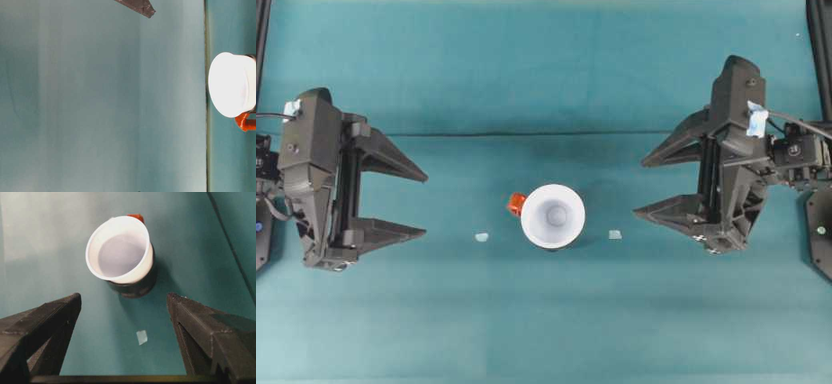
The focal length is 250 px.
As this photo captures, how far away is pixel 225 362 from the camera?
0.199 ft

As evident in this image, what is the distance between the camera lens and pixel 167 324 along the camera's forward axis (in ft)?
1.09

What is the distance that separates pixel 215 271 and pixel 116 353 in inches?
6.84

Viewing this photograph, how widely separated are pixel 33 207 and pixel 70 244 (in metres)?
0.11

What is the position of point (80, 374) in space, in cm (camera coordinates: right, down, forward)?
(-7.1, 10.1, 33.4)

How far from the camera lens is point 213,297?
332mm

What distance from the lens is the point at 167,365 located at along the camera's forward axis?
0.32 metres

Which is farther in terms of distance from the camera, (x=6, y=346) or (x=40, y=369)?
(x=40, y=369)

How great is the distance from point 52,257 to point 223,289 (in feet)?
0.85

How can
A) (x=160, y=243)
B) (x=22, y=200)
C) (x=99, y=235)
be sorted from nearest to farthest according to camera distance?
(x=99, y=235)
(x=160, y=243)
(x=22, y=200)

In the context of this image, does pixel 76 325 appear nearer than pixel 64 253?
Yes

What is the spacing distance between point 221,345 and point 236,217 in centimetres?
34.7

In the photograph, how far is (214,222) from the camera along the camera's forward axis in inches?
14.30

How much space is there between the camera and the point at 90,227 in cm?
39.7

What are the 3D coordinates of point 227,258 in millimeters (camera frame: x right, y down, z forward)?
(130, -56, 344)

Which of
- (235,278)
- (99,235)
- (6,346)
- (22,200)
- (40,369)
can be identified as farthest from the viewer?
(22,200)

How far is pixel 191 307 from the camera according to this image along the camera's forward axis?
9.5 cm

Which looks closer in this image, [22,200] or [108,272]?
[108,272]

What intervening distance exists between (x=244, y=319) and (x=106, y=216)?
0.36m

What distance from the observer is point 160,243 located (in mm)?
368

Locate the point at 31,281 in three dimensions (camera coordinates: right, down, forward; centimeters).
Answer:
(-15.7, -2.9, 38.7)

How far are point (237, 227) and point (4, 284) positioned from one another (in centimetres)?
36.3

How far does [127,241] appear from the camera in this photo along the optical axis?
1.027ft
